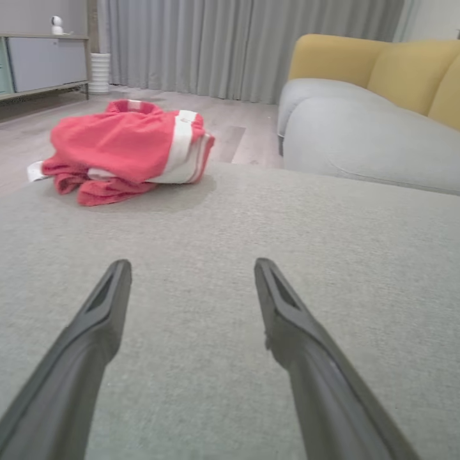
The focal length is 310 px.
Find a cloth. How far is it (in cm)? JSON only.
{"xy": [132, 147], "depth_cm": 32.4}
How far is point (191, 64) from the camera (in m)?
3.518
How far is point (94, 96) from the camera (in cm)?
303.3
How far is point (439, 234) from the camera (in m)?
0.310
